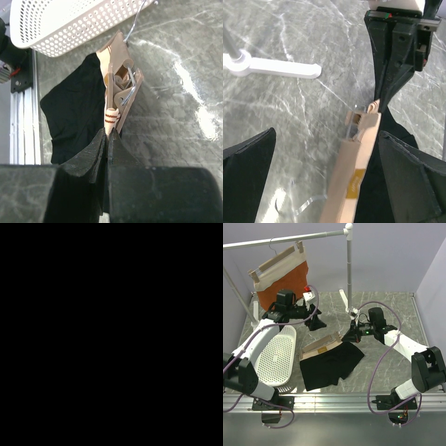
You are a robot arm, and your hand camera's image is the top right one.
Can you tell me which is farther away, the point at <251, 213> or the point at <372, 202>?
the point at <372, 202>

What depth does the camera see the point at <368, 73> at, in meters? Round it.
roughly 0.48m

Work out how far the point at <292, 196> is from the camera's viewpoint. (in meters) Round it.
roughly 0.35m

Report the depth value at the point at <267, 127>. (in meters) Round it.
roughly 0.39m

Depth estimate for the point at <408, 42>, please. (in meters) Round it.
roughly 0.19m

Camera-to-point at <340, 28> range, in meters? Round it.
roughly 0.53m

